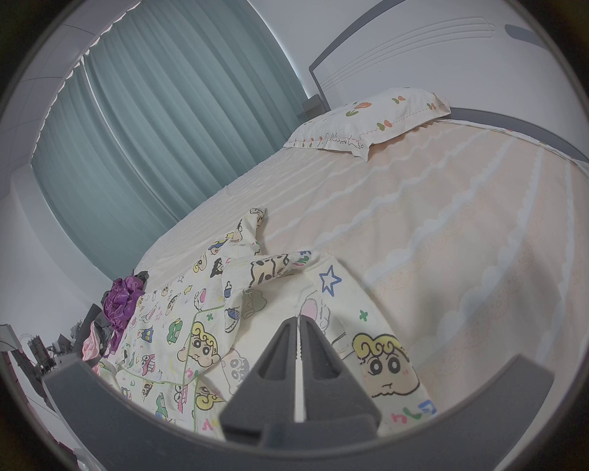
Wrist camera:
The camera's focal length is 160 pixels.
[request] What's the depth to the spot at pixel 250,234, in millimetres? Return JSON.
[reply] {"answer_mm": 250}
[request] Can you tell me which is farther away, the spot at pixel 272,300 or the spot at pixel 259,337? Return JSON.
[reply] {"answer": "spot at pixel 272,300"}
[request] What's the distance to the spot at pixel 161,304 from the camera position, in millimetres? Return JSON.
[reply] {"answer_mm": 279}
[request] How far is the spot at pixel 330,304 from where the picture was taken, in millimetres? Return JSON.
[reply] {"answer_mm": 120}
[request] What margin of depth does the spot at pixel 159,216 have over the spot at pixel 248,333, in millimetres? Return JSON.
[reply] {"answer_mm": 1128}
[request] Any idea how far the spot at pixel 248,333 is from the spot at pixel 330,304, in millimetres? Return JSON.
[reply] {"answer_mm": 92}
